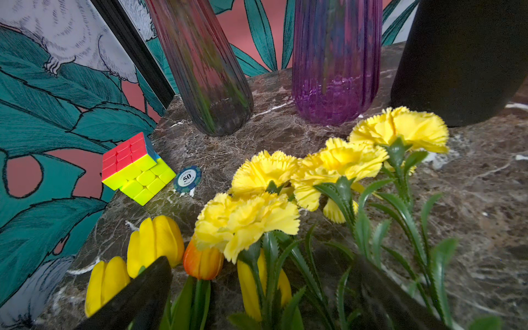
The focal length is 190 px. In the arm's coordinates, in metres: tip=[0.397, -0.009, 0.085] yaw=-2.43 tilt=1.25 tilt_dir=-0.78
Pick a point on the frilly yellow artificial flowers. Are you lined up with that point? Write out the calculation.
Frilly yellow artificial flowers: at (257, 223)
Where the gripper would land, going straight down: (271, 280)
Offset right in the picture ≈ -0.001 m
Offset up in the picture ≈ 0.020 m
Picture right, in the arm's axes = (cos(yaw), sin(yaw)) = (cos(-2.43), sin(-2.43)) = (-0.757, -0.653)
Picture up, in the arm's axes = (-sin(yaw), cos(yaw)) = (0.653, -0.757)
Move = offset right · picture right + offset up · picture up = -0.001 · (-0.757, -0.653) + 0.020 · (0.653, -0.757) = (0.014, -0.014) m
New position = tip + move = (0.397, -0.009) + (0.014, -0.014) = (0.411, -0.023) m
Distance to move = √(0.014² + (-0.014)²) = 0.01980 m
Lined up (within 0.02 m)? 0.01980 < 0.02, so yes
